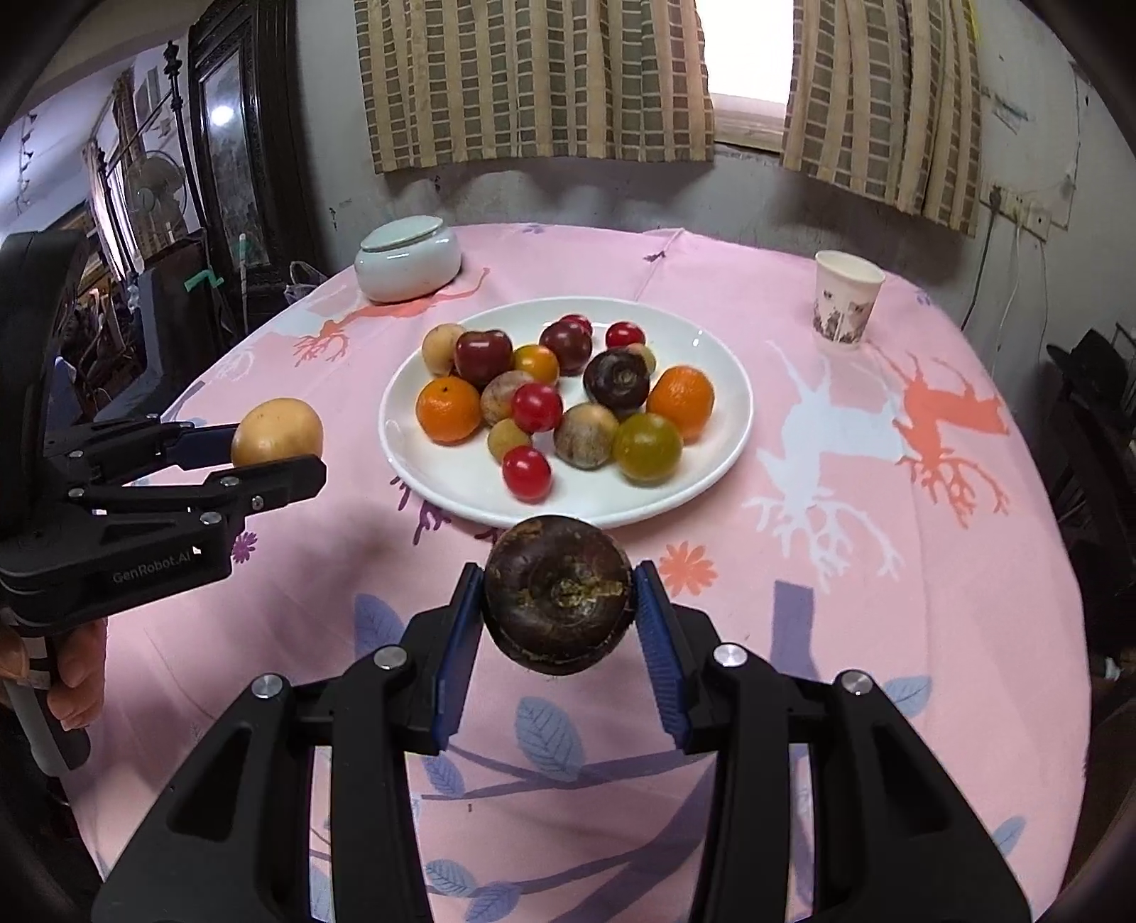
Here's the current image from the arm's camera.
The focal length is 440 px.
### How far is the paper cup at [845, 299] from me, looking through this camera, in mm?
315 millimetres

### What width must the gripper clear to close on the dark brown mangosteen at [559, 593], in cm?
3.8 centimetres

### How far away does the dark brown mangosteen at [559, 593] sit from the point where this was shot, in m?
0.105 metres

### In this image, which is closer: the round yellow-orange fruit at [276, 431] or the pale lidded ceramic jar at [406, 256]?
the round yellow-orange fruit

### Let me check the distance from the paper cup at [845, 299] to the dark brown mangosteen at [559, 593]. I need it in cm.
37.8 centimetres

